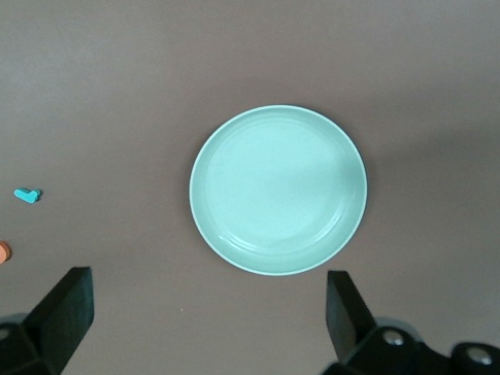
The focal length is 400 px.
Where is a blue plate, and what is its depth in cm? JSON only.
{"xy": [279, 183], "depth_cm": 46.3}
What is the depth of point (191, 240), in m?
0.480
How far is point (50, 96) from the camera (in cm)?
45.2
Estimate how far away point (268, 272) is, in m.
0.463
